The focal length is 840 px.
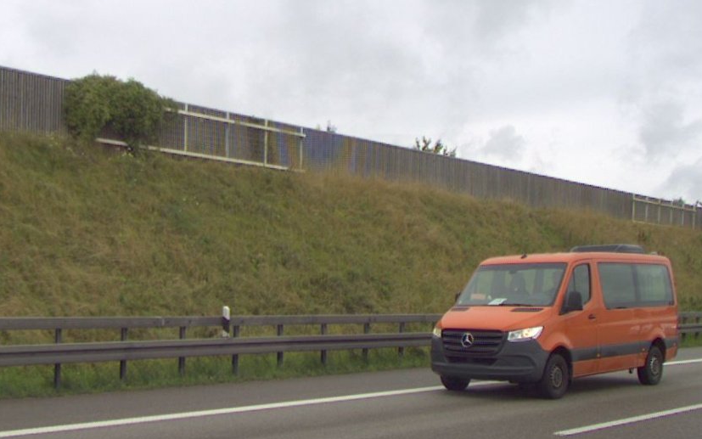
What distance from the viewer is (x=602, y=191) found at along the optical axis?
56.2m

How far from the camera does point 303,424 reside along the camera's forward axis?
386 inches

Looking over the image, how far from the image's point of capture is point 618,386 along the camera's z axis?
606 inches

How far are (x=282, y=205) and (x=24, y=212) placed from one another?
10.5 m

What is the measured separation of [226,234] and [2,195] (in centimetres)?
712

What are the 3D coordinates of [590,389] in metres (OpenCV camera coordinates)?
(3.91, 2.73, 14.71)

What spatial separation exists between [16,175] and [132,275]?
473 cm

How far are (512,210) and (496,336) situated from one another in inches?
1218

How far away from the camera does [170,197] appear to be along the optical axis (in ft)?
86.6

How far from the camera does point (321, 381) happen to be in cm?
1525

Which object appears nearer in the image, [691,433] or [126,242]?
[691,433]

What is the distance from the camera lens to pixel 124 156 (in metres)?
26.9

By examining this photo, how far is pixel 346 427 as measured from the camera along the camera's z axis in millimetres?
9713

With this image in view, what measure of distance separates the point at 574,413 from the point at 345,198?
22721 millimetres

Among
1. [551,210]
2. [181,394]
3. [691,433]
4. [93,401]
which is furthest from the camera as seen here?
[551,210]

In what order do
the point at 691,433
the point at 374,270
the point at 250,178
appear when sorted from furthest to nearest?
the point at 250,178 > the point at 374,270 > the point at 691,433

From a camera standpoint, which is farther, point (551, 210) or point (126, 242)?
point (551, 210)

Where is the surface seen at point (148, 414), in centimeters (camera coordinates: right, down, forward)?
(-255, 239, 1035)

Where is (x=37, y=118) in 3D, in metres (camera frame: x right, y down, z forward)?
(-10.09, -3.20, 26.33)

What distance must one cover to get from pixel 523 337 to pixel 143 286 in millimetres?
10891

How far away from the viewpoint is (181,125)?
101ft

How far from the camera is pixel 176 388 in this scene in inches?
535

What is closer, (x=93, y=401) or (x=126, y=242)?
(x=93, y=401)
